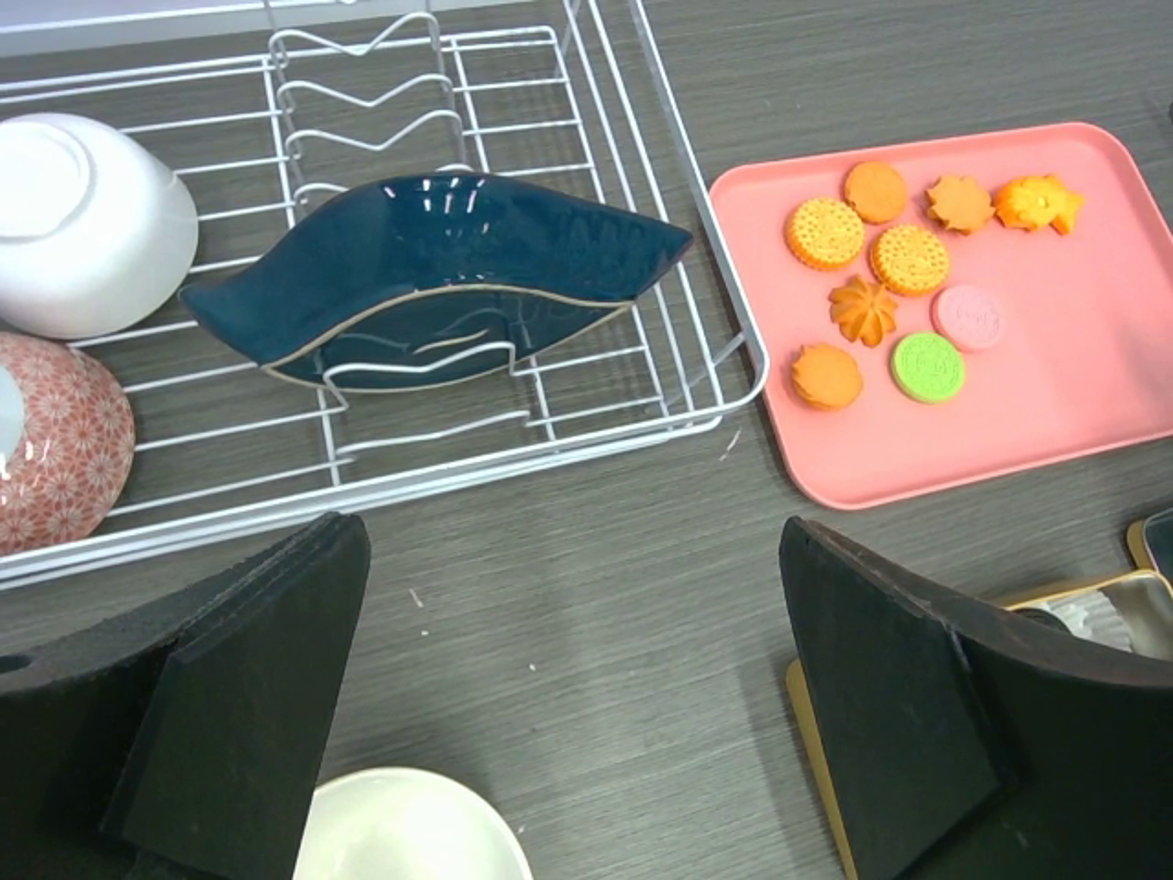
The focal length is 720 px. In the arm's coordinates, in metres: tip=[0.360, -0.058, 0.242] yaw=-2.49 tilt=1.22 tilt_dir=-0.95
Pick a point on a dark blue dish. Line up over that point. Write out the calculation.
Dark blue dish: at (409, 270)
Spot straight below the gripper: (533, 629)
Error right in the image ≈ -0.052 m
Error up in the image ≈ 0.113 m
Image right, in the arm's axes = (cos(yaw), sin(yaw)) = (cos(-2.49), sin(-2.49)) = (-0.795, -0.606)
Image up, in the arm's axes = (-sin(yaw), cos(yaw)) = (0.606, -0.795)
Move = error right * image right + error up * image up = -0.052 * (-0.795, -0.606) + 0.113 * (0.606, -0.795) = (0.110, -0.058) m
Goal = tip + move = (0.360, -0.058) + (0.110, -0.058) = (0.470, -0.116) m
Distance to move = sqrt(0.110^2 + (-0.058)^2) = 0.124 m
Lined up already (within 0.02 m)? 0.124 >= 0.02, so no
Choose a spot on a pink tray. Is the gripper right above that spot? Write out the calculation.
Pink tray: at (1076, 380)
Spot straight below the gripper: (533, 629)
Error right in the image ≈ 0.330 m
Error up in the image ≈ 0.149 m
Image right, in the arm's axes = (cos(yaw), sin(yaw)) = (cos(-2.49), sin(-2.49)) = (-0.795, -0.606)
Image up, in the arm's axes = (-sin(yaw), cos(yaw)) = (0.606, -0.795)
Move = error right * image right + error up * image up = 0.330 * (-0.795, -0.606) + 0.149 * (0.606, -0.795) = (-0.172, -0.318) m
Goal = tip + move = (0.360, -0.058) + (-0.172, -0.318) = (0.188, -0.376) m
Distance to move = sqrt((-0.172)^2 + (-0.318)^2) = 0.362 m
Lined up (within 0.02 m)? 0.362 >= 0.02, so no
